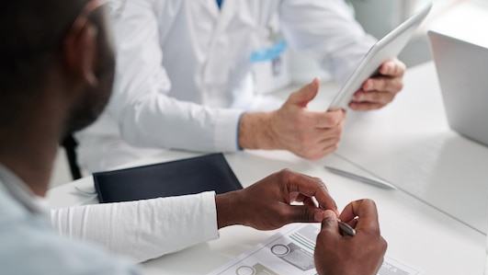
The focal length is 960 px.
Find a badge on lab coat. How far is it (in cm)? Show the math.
Position in the image: (270, 67)
Endpoints: (266, 93), (276, 42)
Apparent size = sqrt((276 - 266)^2 + (93 - 42)^2) = 52 px
Real size: about 9.9 cm
Distance = focal length * real size / apparent size = 960 * 9.9 / 52 = 182.8 cm
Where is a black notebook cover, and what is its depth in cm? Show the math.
Position in the image: (166, 179)
Endpoints: (96, 187), (232, 172)
Apparent size = sqrt((232 - 96)^2 + (187 - 172)^2) = 137 px
Real size: about 18.0 cm
Distance = focal length * real size / apparent size = 960 * 18.0 / 137 = 126.1 cm
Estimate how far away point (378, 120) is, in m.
1.449
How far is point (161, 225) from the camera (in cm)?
113.4
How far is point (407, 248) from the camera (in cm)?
114.7
